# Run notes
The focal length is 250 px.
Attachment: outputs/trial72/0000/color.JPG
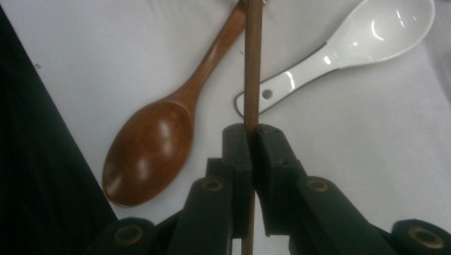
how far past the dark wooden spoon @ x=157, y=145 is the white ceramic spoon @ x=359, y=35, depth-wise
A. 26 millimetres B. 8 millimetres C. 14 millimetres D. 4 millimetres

A

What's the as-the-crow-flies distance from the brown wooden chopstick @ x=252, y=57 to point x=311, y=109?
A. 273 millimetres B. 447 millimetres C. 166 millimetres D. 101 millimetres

D

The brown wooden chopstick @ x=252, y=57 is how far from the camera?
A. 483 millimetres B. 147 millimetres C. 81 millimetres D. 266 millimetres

C

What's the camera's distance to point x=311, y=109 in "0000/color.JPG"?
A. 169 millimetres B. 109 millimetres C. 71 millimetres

A

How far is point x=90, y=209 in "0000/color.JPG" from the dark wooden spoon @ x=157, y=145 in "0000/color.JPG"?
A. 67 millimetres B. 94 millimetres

B

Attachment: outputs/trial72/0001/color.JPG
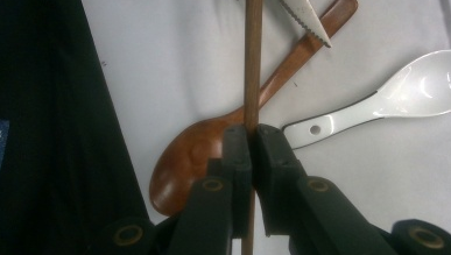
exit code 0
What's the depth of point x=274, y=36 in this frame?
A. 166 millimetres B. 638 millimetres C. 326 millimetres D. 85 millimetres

A

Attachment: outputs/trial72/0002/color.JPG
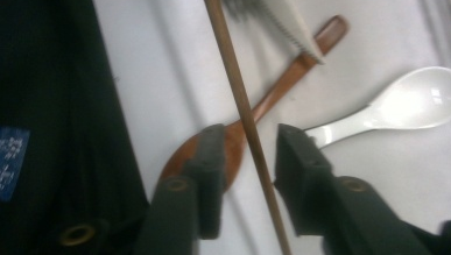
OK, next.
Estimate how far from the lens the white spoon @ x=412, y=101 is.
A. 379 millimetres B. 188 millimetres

B

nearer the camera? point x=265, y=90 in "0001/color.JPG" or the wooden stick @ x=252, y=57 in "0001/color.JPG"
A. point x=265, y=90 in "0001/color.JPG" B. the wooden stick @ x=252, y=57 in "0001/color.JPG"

B

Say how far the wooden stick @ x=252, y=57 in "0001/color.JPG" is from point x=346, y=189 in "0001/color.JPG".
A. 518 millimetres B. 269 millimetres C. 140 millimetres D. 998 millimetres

C

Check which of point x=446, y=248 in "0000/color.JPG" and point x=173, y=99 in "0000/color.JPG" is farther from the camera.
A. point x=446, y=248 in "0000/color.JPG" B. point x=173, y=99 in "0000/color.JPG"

B

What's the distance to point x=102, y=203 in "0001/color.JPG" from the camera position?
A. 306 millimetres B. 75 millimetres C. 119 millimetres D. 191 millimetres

D

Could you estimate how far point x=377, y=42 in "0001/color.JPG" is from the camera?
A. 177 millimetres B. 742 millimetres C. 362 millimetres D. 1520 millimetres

A

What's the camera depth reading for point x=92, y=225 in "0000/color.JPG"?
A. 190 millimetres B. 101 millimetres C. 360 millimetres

A

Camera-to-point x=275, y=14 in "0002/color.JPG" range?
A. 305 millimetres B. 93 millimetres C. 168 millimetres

C

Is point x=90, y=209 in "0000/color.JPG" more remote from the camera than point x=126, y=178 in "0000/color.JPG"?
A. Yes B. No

A

